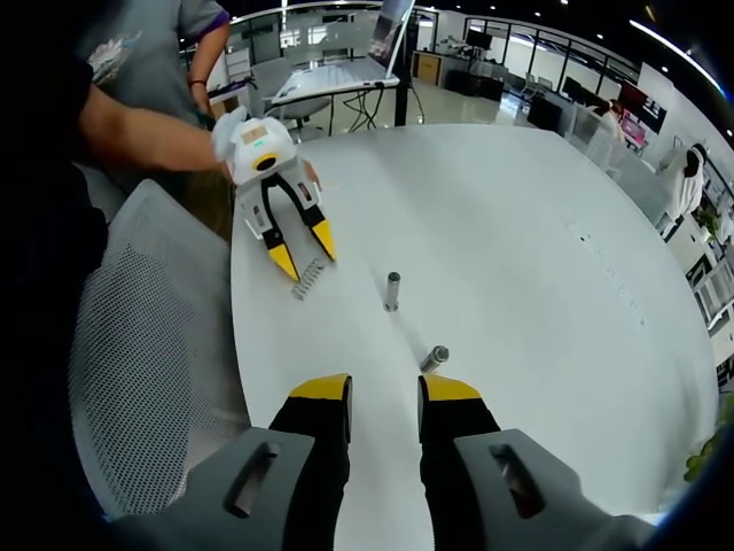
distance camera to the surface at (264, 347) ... 0.235 m
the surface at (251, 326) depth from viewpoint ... 0.249 m
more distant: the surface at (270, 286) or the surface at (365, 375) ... the surface at (270, 286)
